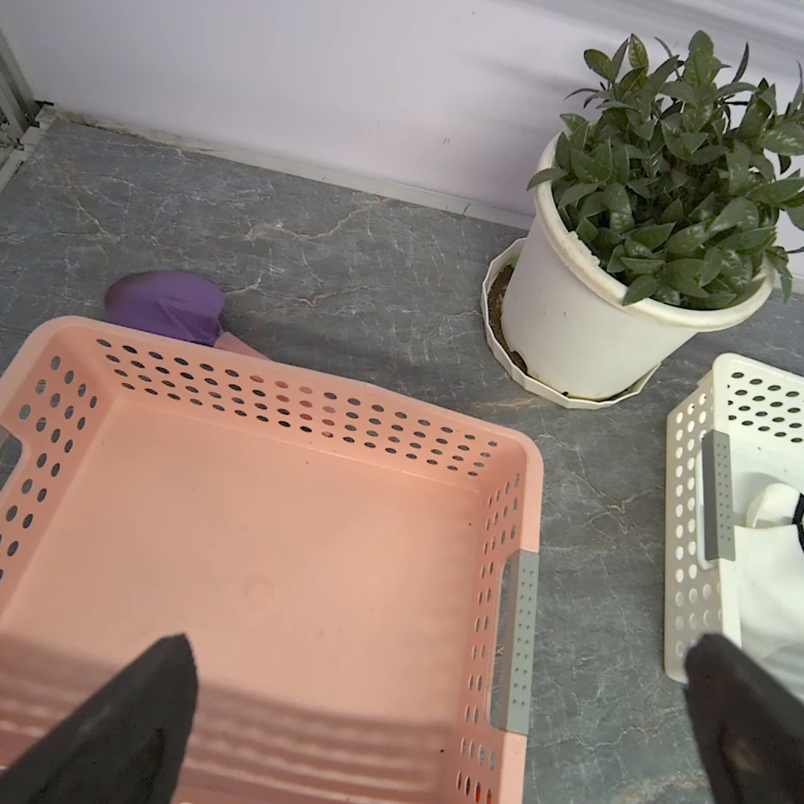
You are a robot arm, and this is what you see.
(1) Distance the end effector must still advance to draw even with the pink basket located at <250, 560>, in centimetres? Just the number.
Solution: 17.8
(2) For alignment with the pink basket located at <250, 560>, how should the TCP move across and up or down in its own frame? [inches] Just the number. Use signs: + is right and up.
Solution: [-4.5, -6.1]
